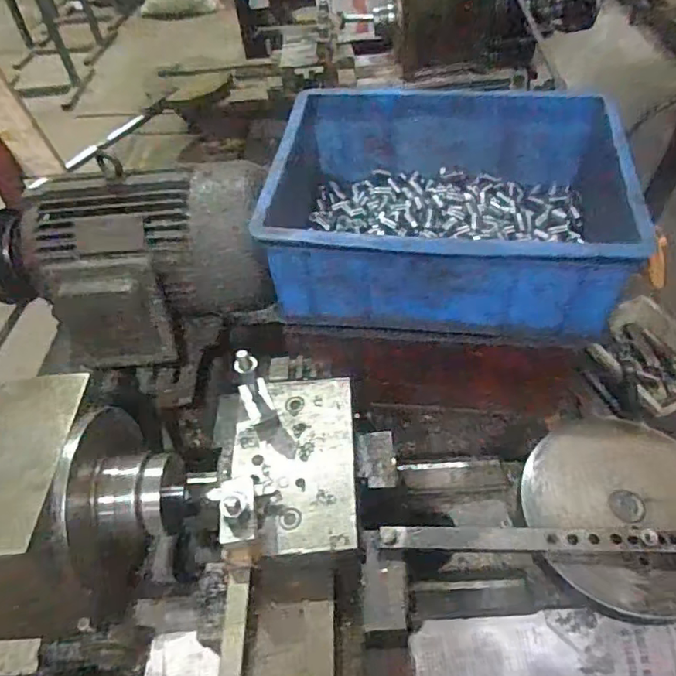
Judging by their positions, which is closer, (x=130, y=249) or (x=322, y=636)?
(x=322, y=636)

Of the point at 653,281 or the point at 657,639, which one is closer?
the point at 657,639

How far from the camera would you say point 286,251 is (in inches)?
23.77

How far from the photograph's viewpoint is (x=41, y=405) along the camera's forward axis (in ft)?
1.520

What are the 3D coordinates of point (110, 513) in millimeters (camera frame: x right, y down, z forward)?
(-183, 141, 451)

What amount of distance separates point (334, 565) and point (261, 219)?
0.349 meters

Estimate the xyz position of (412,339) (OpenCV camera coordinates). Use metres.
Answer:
(0.093, 0.002, 0.691)

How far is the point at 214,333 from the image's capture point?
0.767 meters

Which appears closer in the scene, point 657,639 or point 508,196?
point 657,639

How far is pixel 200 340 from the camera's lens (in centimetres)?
75.4

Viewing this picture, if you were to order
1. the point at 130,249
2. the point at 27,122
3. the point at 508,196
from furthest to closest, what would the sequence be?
the point at 27,122 → the point at 508,196 → the point at 130,249

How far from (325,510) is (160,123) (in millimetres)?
1139

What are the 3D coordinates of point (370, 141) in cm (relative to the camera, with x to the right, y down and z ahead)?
(4.8, -28.8, 82.1)

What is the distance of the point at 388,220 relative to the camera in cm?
69.8

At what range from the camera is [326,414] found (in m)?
0.548

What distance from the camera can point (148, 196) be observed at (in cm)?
68.7

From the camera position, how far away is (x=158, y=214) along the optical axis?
0.664 meters

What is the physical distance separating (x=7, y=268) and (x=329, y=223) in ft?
1.373

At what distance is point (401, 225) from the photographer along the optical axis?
686 mm

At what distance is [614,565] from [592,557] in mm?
20

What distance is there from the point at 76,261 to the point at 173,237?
0.110 meters

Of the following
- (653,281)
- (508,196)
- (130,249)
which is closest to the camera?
(130,249)

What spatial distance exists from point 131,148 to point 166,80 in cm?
19.9
